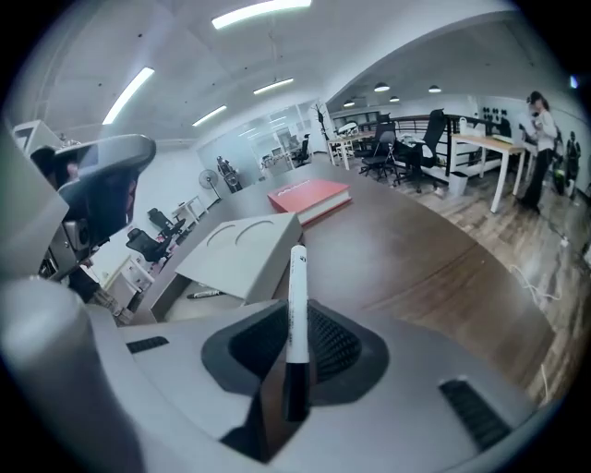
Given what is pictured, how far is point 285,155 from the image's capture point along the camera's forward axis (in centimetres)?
404.2

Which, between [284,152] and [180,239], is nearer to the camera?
[180,239]

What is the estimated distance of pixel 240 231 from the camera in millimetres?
275

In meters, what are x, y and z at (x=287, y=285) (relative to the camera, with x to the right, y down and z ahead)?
(-0.015, 0.074, 0.197)

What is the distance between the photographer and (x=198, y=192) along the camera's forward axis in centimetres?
421.3

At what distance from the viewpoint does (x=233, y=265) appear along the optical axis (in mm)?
194

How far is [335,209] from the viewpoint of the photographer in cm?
32.6

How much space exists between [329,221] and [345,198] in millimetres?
95

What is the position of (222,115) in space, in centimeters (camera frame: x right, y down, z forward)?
(-264.2, -414.2, 361.4)

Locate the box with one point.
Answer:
[166, 308]

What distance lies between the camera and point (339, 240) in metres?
0.24

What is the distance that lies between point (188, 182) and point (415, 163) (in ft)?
19.11

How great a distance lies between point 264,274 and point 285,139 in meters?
5.46

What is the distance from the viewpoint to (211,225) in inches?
21.77

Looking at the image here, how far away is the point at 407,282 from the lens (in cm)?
14.0

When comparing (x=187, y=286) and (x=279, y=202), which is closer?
(x=187, y=286)

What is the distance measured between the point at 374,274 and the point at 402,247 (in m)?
0.07

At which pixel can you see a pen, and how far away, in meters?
(199,295), 0.213 meters

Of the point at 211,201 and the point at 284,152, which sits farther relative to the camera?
the point at 211,201
